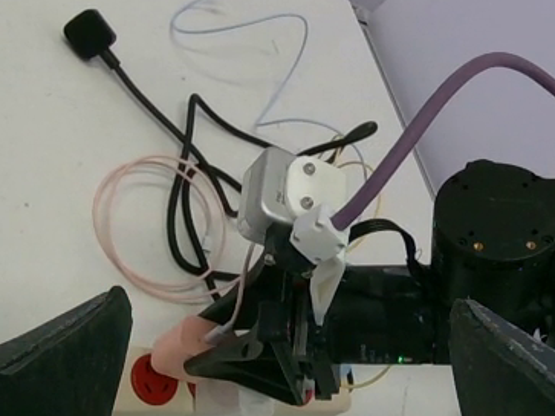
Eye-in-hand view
Question: From the camera, how far is the surface at (413, 404)?
Answer: About 64.1 centimeters.

Question: Which is closest to the camera between the surface at (468, 222) and the surface at (89, 48)?
Answer: The surface at (468, 222).

Question: What distance separates the surface at (127, 389) from the surface at (89, 48)?
Answer: About 30.9 centimeters.

Question: The surface at (271, 143): how much farther than the surface at (84, 153)?
Answer: About 17.8 centimeters.

Question: Now determine: the surface at (482, 106) or the surface at (127, 389), which is farther from the camera?
Answer: The surface at (482, 106).

